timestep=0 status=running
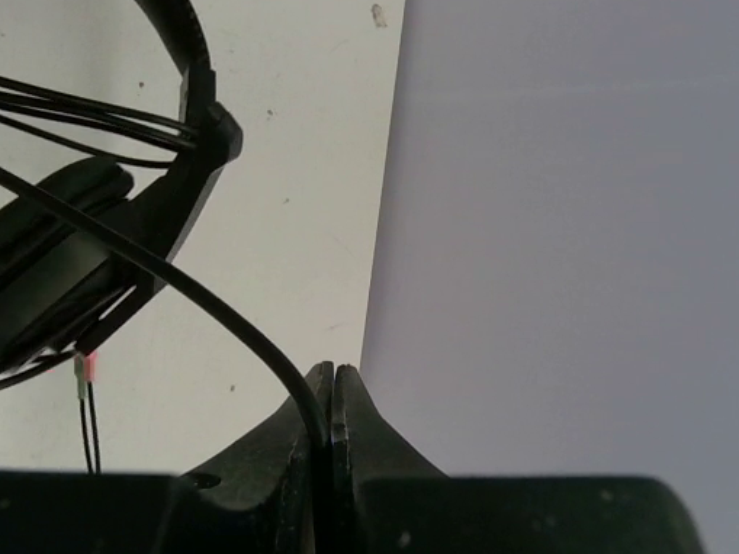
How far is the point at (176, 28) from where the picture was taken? Its depth is about 23.0 centimeters.
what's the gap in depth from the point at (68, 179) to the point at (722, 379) It's 31.7 centimeters farther away.
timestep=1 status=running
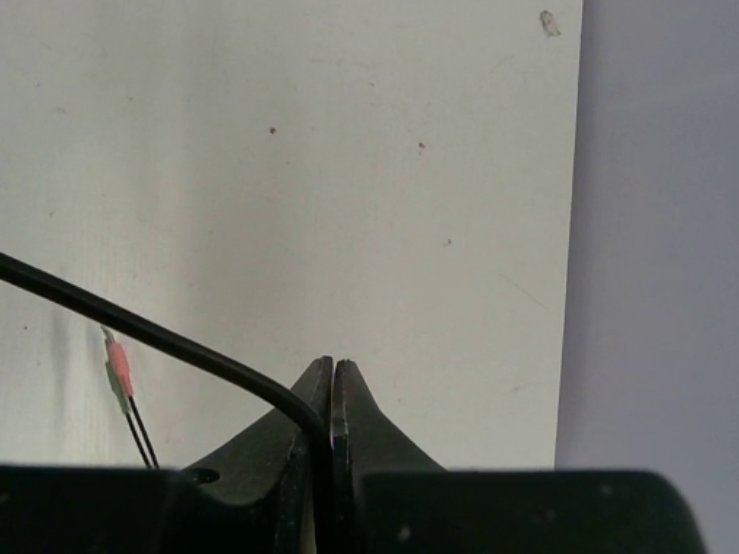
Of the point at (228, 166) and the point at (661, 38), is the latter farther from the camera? Yes
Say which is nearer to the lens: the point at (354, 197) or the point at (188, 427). The closer one is the point at (188, 427).
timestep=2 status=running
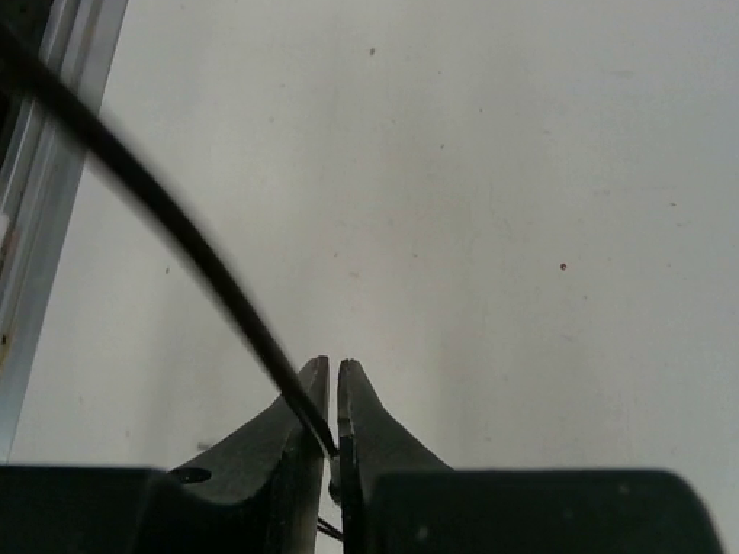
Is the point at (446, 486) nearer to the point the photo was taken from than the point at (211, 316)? Yes
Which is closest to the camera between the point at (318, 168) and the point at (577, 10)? Pretty sure it's the point at (318, 168).
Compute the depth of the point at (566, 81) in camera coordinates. About 47.0 centimeters from the camera.
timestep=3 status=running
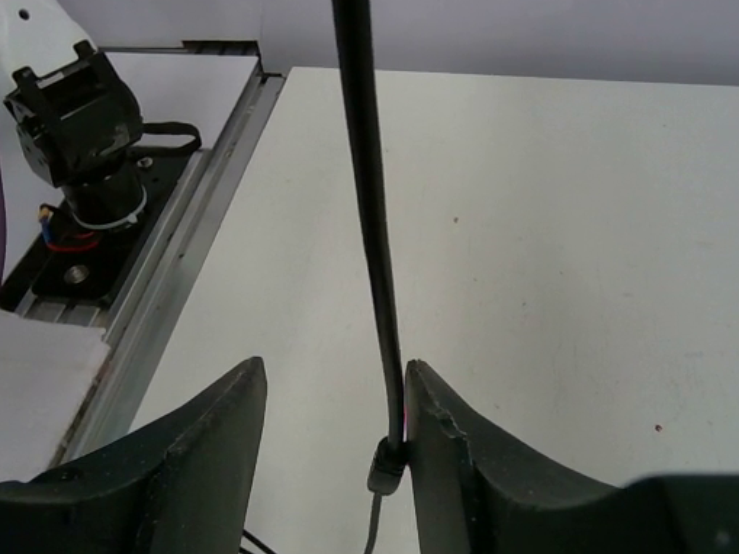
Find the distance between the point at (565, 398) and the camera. Looks like 38.6 centimeters.
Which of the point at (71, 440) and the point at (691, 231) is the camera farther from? Probably the point at (691, 231).
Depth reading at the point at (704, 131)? Its depth is about 58.5 centimeters.
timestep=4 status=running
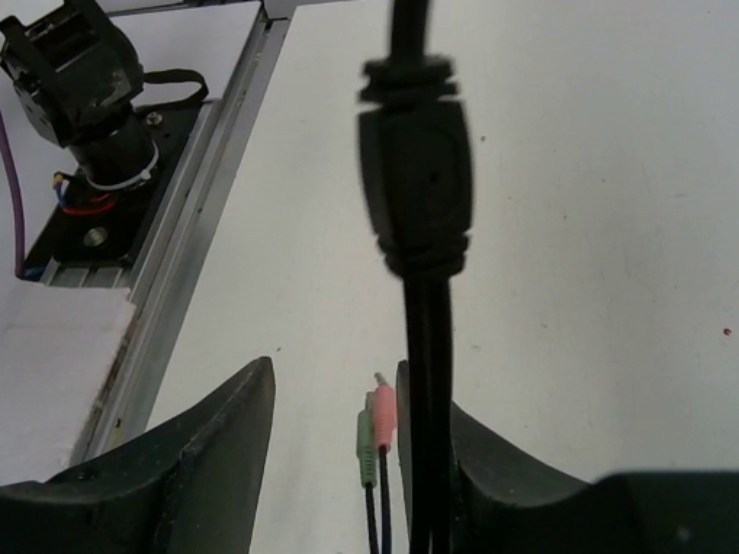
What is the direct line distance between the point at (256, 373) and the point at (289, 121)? Close to 43.7 centimeters.
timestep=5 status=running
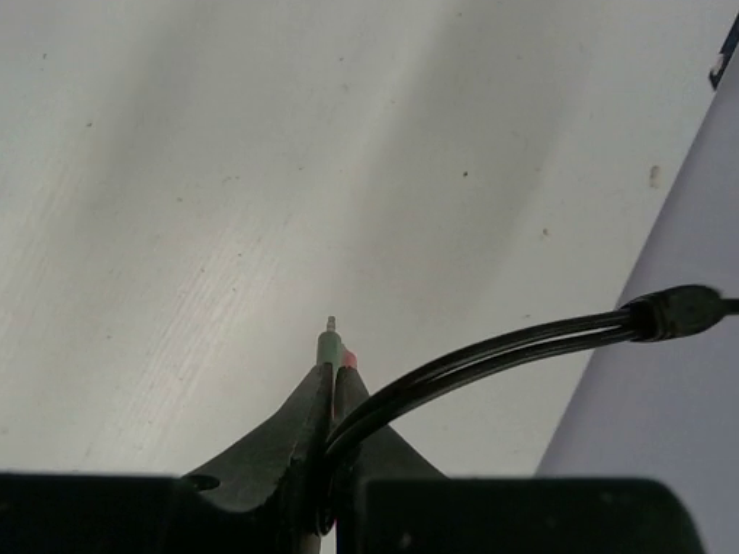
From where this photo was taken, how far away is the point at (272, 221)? It's about 40.2 centimeters away.
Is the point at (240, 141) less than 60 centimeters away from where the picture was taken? Yes
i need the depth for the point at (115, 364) I'd estimate 35.3 centimeters.
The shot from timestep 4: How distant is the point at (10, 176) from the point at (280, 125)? 22.5 centimeters
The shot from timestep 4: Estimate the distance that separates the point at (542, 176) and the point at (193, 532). They're about 41.2 centimeters apart.
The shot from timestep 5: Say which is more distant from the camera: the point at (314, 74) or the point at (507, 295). The point at (507, 295) is the farther one.
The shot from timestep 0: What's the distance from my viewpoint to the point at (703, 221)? Somewhere near 54.6 centimeters.
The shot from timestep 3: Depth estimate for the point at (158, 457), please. It's roughly 8.1 centimeters from the lens.
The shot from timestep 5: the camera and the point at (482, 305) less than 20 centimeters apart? No
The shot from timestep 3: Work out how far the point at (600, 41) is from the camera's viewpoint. I'd say 65.8 centimeters.
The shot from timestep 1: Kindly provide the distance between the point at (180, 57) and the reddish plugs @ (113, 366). Best guess: 22.2 centimeters.
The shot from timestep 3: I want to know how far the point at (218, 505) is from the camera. I'd say 10.0 centimeters.
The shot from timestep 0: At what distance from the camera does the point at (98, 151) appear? Around 43.7 centimeters.
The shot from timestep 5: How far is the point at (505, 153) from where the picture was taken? I'd say 53.8 centimeters.
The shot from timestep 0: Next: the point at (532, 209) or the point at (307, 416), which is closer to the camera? The point at (307, 416).
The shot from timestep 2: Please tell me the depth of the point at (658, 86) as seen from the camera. Close to 47.3 centimeters.
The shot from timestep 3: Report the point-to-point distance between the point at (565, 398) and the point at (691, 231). Best guess: 21.4 centimeters.
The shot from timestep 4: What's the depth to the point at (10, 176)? Roughly 42.4 centimeters from the viewpoint.
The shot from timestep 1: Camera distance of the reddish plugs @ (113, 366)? Roughly 38.2 centimeters from the viewpoint.
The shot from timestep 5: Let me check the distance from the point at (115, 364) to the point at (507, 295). Straight line: 38.7 centimeters.
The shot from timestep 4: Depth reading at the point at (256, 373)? Roughly 12.9 centimeters from the viewpoint.
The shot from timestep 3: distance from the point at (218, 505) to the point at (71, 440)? I get 33.8 centimeters.
